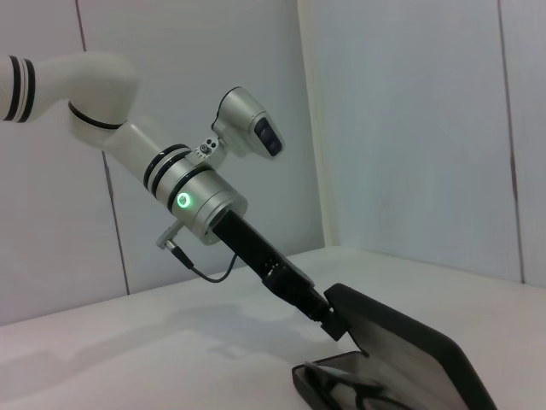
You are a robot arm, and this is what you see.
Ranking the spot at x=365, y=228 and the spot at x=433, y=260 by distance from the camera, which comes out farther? The spot at x=365, y=228
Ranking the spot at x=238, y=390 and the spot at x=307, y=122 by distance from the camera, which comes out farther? The spot at x=307, y=122
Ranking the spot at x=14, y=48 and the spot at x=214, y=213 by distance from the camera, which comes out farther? The spot at x=14, y=48
